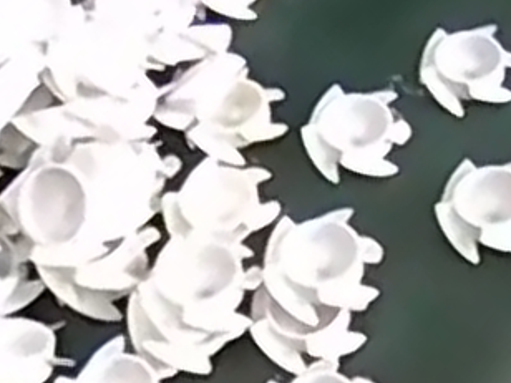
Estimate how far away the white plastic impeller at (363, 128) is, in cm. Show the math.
Opposite edges: (300, 133), (411, 133)
Actual size ≈ 4.4 cm
Size in the image = 411 - 300 = 111 px
Focal length ≈ 1140 px
Depth = focal length × actual size / size in the image = 1140 × 4.4 / 111 = 45.2 cm
